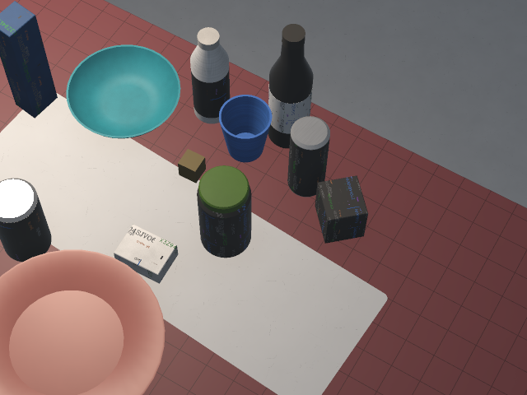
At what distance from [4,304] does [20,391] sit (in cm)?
12.5

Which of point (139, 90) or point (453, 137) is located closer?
point (139, 90)

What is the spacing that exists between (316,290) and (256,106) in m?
0.278

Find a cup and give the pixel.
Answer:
(245, 123)

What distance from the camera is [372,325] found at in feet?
4.703

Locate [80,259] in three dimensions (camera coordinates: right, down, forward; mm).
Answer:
(-249, 84, 1461)

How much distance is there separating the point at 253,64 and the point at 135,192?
0.956 m

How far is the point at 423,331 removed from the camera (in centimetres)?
143.0

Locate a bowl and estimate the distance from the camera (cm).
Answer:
(123, 91), 161.2 cm

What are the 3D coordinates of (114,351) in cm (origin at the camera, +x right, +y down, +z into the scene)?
(-19.4, 20.2, 140.6)

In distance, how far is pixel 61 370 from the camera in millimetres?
1393

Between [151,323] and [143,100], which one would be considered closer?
[151,323]

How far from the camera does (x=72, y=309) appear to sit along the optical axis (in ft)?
4.711

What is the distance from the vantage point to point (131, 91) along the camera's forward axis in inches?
63.47

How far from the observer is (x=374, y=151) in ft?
5.151

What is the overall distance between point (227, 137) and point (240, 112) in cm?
5.9

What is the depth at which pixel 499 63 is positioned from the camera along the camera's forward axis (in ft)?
7.988

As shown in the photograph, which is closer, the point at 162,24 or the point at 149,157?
the point at 149,157

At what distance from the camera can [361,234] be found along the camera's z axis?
1491mm
